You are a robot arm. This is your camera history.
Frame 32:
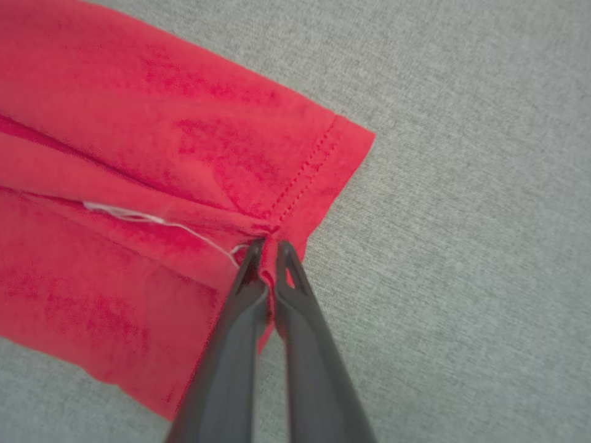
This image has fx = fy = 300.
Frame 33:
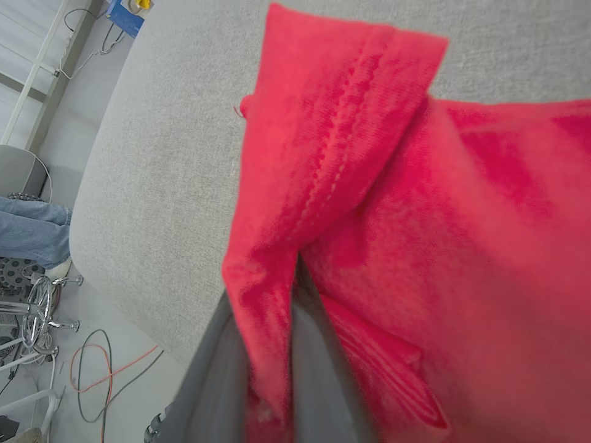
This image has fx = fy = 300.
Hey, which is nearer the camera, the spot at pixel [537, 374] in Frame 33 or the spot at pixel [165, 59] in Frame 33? the spot at pixel [537, 374] in Frame 33
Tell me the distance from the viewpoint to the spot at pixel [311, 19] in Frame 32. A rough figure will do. approximately 13 centimetres
